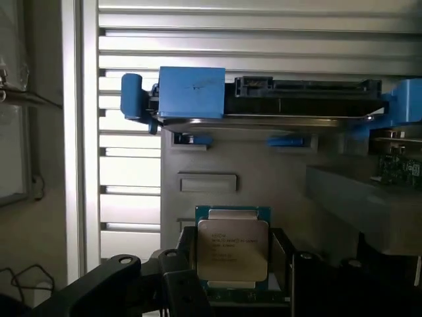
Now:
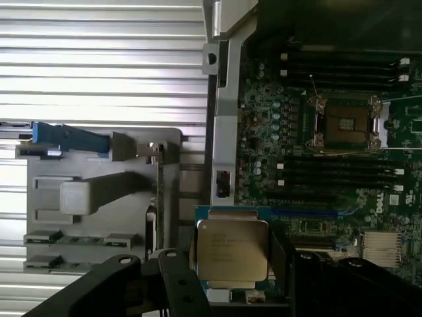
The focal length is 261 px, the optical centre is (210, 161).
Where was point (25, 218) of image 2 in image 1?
[154, 230]
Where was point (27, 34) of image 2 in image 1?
out of view
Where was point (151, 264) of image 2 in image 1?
on the gripper
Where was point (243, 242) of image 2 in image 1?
moved
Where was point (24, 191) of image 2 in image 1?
[153, 194]
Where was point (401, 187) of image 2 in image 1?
out of view
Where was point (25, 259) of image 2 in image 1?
hidden
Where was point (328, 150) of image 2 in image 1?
out of view
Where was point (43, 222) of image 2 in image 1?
hidden
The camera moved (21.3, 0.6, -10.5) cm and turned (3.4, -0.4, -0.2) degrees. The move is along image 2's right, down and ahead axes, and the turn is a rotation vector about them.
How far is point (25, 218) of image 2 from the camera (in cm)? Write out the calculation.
Same point in image 1: (154, 230)
Lens distortion: small
With the camera's turn undone = (154, 230) rotated by (-3.4, 0.4, 0.2) degrees = (155, 247)
Disparity in x = 155 - 25 = 130 px
Pixels from centre = 155 - 210 = -55 px
Depth = (focal length * move right - pixels from centre * move ahead) / disparity = (261 * 21.3 - (-55) * (-10.5)) / 130 = (5559.3 - 577.5) / 130 = 4981.8 / 130 = 38.3 cm
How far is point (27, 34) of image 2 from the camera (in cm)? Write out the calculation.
Same point in image 1: out of view, so can't triangulate
Depth ≈ 36.7 cm
